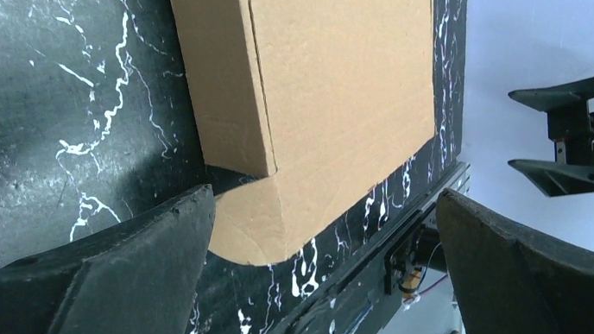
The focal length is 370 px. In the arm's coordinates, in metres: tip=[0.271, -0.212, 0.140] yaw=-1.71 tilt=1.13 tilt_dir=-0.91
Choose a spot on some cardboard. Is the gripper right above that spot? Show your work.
Cardboard: pixel (305, 10)
Going straight down, the gripper lands at: (148, 157)
Offset right in the picture ≈ 0.066 m
Offset up in the picture ≈ 0.086 m
Picture right, in the arm's axes = (cos(yaw), sin(yaw)) = (cos(-1.71), sin(-1.71)) = (-0.139, -0.990)
Picture up, in the arm's axes = (-sin(yaw), cos(yaw)) = (0.990, -0.139)
Move = offset right · picture right + offset up · picture up = 0.066 · (-0.139, -0.990) + 0.086 · (0.990, -0.139) = (0.076, -0.077) m
Target = tip + move = (0.271, -0.212) + (0.076, -0.077) = (0.347, -0.289) m
Length of the move = √(0.076² + (-0.077)²) = 0.108 m
Lined up (within 0.02 m)? 0.108 ≥ 0.02, so no
